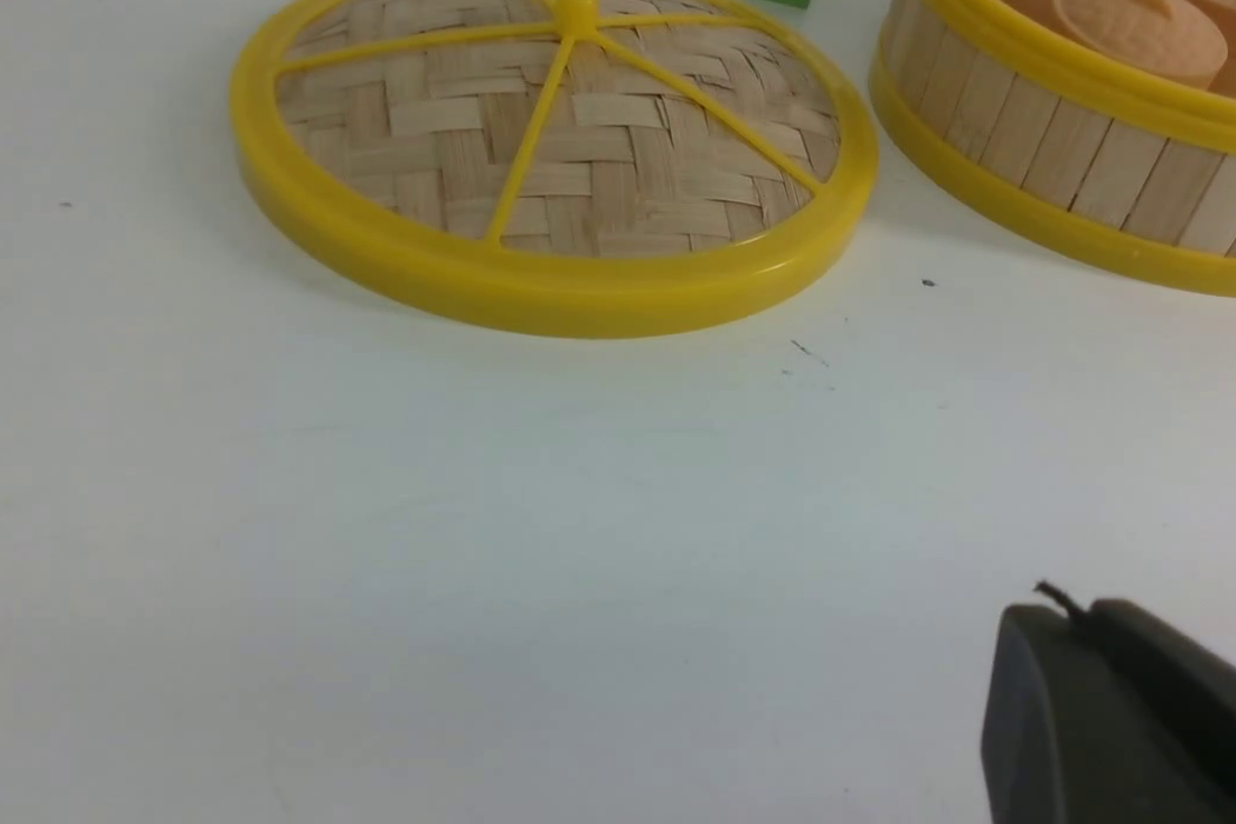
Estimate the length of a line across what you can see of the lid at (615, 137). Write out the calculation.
Physical size ≈ 20.1 cm
Opposite edges: (288, 137), (871, 137)
Size in the image = 871 - 288 = 583 px
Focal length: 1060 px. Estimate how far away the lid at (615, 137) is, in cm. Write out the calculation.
Distance = focal length * physical size / size in the image = 1060 * 20.1 / 583 = 36.5 cm
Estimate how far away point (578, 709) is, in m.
0.223
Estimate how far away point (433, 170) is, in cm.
31.9
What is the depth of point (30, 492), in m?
0.243
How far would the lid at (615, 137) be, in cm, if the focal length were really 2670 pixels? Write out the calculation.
Distance = focal length * physical size / size in the image = 2670 * 20.1 / 583 = 92.1 cm
